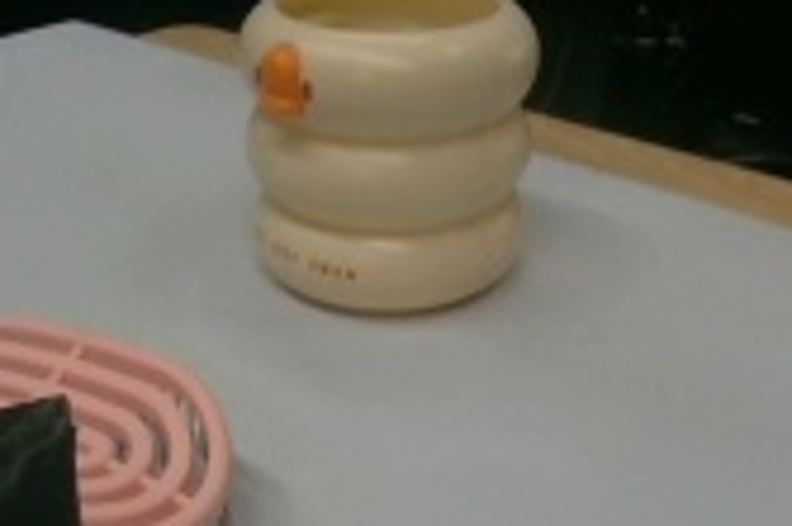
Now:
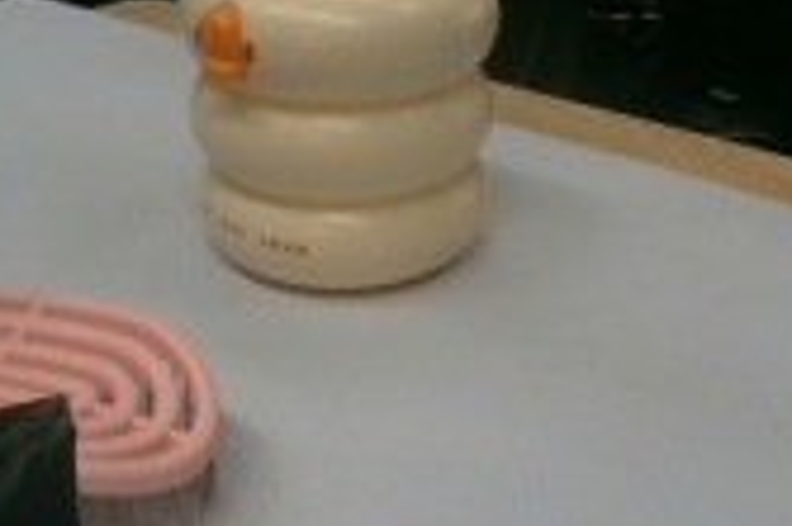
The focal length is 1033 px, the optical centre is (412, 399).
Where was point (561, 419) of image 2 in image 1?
[596, 438]
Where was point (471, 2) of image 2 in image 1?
[513, 45]
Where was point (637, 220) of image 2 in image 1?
[666, 248]
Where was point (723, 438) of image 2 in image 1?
[749, 458]
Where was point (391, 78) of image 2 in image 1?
[438, 115]
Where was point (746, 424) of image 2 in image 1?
[771, 445]
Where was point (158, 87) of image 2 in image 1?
[205, 115]
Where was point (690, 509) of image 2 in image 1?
[717, 524]
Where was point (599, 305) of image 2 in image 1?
[631, 330]
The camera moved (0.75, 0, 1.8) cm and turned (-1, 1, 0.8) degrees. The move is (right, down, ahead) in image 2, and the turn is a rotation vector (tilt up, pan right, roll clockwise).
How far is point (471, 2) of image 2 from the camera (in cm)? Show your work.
Same point in image 1: (513, 45)
Lens distortion: small
Without the rotation = (513, 45) rotated by (1, -1, -0.8) degrees = (490, 24)
Parallax in y = 24 - 2 = 22 px
Pixels from centre = 24 - 399 = -375 px
Depth = (focal length × move down - pixels from centre × move ahead) / parallax = (1033 × 0 - (-375) × 1.8) / 22 = (0 - (-675)) / 22 = 675 / 22 = 30.7 cm
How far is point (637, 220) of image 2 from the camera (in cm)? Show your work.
Same point in image 1: (666, 248)
Lens distortion: small
Without the rotation = (666, 248) rotated by (1, -1, -0.8) degrees = (645, 227)
Parallax in x = 645 - 637 = 8 px, too small to triangulate
Depth ≈ 39.4 cm
